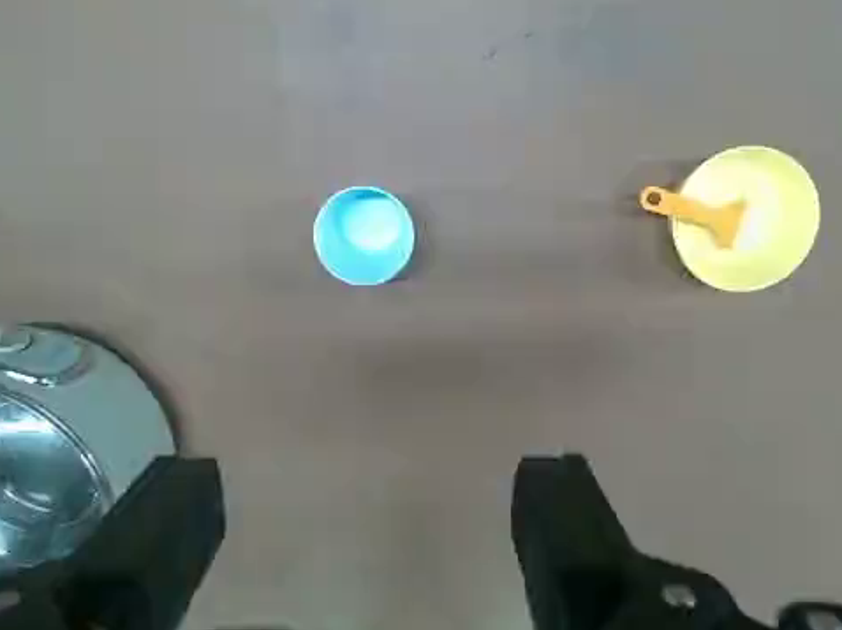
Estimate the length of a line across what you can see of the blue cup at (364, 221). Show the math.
Physical size ~ 8.1 cm
Opposite edges: (364, 187), (364, 284)
Apparent size = 284 - 187 = 97 px
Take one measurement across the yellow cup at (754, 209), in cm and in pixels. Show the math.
Physical size ~ 12.0 cm
Opposite edges: (692, 272), (800, 164)
Apparent size = sqrt((800 - 692)**2 + (272 - 164)**2) = 153 px
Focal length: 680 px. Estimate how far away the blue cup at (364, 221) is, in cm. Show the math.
Distance = focal length * physical size / apparent size = 680 * 8.1 / 97 = 56.8 cm
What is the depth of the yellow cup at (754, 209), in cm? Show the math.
Distance = focal length * physical size / apparent size = 680 * 12.0 / 153 = 53.3 cm
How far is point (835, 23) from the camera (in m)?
0.559
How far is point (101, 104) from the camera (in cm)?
58.3
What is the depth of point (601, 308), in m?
0.609
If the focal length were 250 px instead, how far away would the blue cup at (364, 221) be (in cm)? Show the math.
Distance = focal length * physical size / apparent size = 250 * 8.1 / 97 = 20.9 cm
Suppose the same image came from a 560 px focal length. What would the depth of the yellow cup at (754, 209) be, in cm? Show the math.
Distance = focal length * physical size / apparent size = 560 * 12.0 / 153 = 43.9 cm
